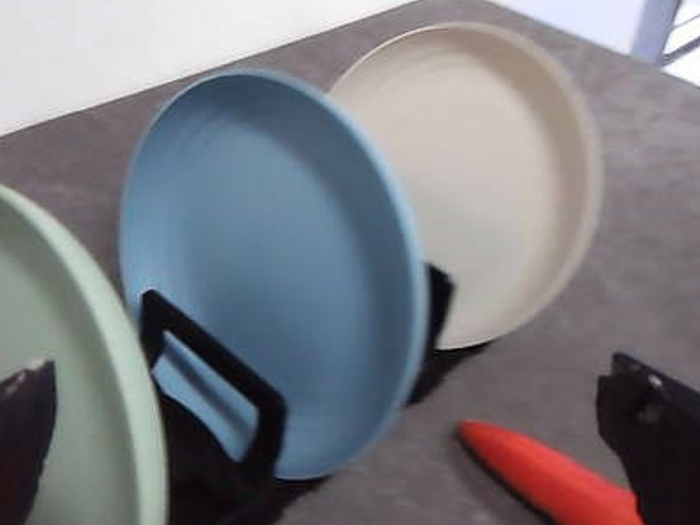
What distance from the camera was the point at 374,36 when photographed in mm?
911

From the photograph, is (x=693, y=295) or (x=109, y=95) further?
(x=109, y=95)

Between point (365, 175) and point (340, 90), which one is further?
point (340, 90)

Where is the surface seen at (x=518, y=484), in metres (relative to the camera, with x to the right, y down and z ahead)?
(0.089, 0.118, 0.441)

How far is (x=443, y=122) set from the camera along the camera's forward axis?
0.526 metres

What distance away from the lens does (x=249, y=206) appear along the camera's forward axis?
0.429 metres

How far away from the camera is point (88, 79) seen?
2.341 ft

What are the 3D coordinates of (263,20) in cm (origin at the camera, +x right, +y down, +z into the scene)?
(-9.1, -25.4, 83.6)

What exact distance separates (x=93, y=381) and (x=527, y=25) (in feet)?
2.691

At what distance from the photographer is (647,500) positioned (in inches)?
4.80

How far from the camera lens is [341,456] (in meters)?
0.387

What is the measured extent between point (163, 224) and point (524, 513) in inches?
9.91

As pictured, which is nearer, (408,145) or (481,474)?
(481,474)

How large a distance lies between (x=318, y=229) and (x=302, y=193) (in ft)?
0.066

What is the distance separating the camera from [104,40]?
2.314ft

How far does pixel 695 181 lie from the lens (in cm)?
72.7

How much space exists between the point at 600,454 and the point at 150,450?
300mm

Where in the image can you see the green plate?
(0, 363)
